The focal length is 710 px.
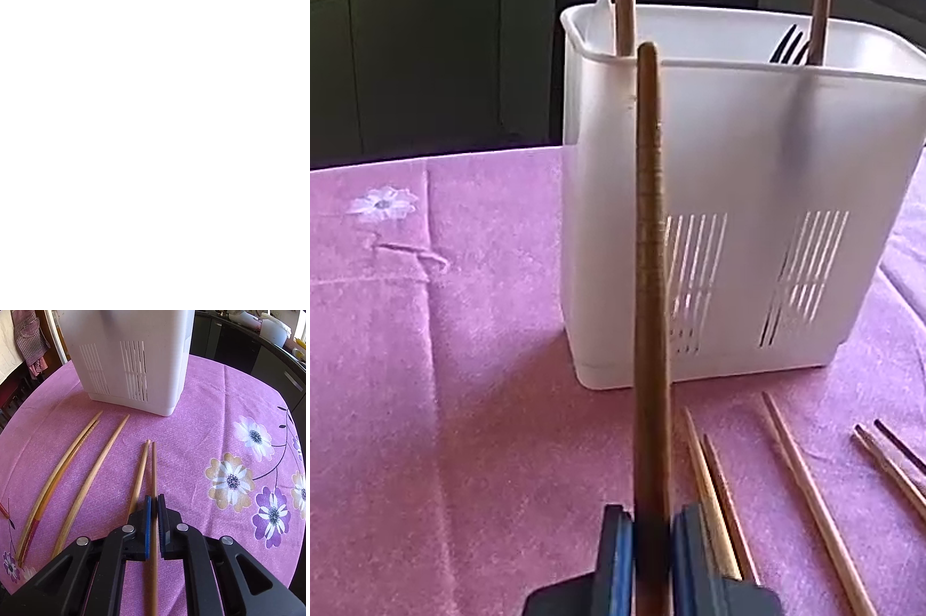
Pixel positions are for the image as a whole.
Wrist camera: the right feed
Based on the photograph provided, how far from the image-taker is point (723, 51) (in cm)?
27.2

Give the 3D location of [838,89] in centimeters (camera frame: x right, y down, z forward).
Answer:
(7.6, -7.8, 23.0)

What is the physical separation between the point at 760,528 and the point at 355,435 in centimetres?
17.5

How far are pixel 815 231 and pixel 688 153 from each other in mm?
70

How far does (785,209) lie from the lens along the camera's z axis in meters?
0.264

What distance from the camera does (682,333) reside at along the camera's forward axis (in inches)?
11.82

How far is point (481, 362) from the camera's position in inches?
12.84

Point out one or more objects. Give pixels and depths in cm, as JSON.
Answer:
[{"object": "pink flowered tablecloth", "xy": [381, 432], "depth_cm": 28.9}]

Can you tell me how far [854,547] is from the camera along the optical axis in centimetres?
26.1

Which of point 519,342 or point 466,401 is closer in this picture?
point 466,401

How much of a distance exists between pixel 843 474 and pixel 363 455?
0.206m

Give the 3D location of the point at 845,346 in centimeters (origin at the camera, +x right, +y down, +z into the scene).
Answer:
(11.8, 1.9, 35.4)

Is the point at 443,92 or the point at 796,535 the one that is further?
the point at 443,92

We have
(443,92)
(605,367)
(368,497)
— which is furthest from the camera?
(443,92)

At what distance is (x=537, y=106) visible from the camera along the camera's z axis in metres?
1.747

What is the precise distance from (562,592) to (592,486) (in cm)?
18.3

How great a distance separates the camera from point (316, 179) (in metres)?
0.449

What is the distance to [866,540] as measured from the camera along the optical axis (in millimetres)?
263
